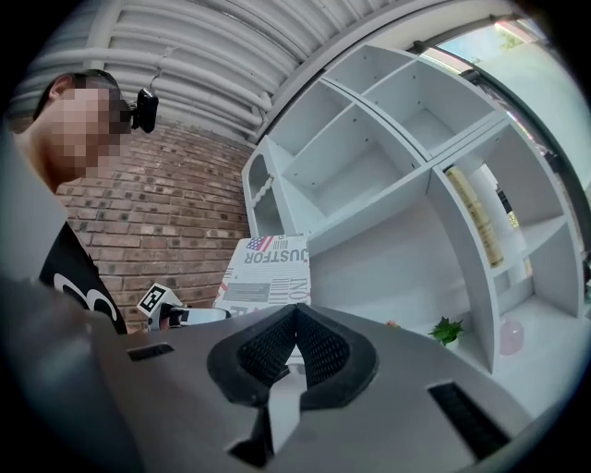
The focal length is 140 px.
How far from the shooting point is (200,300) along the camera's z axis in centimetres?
49.9

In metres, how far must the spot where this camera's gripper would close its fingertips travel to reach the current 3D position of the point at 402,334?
0.082

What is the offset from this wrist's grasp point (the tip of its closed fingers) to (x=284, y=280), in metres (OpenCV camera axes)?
(-0.013, 0.022, 0.125)

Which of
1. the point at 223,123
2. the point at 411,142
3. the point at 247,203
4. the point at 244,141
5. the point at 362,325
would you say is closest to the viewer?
the point at 362,325

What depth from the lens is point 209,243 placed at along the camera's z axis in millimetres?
636

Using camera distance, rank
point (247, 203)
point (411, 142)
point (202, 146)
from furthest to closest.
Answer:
point (202, 146) > point (247, 203) > point (411, 142)

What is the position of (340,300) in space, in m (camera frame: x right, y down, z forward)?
(0.218, 0.323, 0.649)

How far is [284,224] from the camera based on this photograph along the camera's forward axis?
19.80 inches

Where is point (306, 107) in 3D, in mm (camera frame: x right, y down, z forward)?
(46, -642, 550)

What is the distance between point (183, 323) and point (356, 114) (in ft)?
2.309

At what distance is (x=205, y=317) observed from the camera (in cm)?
17.3

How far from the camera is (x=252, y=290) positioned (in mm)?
225

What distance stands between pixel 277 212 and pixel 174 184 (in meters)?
0.625

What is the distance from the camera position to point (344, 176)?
61.0cm

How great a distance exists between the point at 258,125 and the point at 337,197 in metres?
1.082

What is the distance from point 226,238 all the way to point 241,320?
72.6 centimetres

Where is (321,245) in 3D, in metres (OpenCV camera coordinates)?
(0.101, 0.036, 0.557)

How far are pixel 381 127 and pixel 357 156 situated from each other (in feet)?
0.889

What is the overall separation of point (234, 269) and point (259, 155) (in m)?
0.663

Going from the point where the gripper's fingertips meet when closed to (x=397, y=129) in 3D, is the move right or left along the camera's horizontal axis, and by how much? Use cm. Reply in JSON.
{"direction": "right", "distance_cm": 25.8}

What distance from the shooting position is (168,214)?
53.6 cm

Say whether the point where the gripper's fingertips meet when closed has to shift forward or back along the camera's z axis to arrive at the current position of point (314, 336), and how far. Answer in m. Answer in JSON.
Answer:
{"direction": "back", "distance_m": 0.027}

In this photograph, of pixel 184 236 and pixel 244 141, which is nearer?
pixel 184 236

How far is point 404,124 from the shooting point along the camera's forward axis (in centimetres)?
40.4

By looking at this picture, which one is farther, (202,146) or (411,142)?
(202,146)

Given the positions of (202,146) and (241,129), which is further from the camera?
(241,129)

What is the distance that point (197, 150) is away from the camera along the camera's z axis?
79.8 centimetres
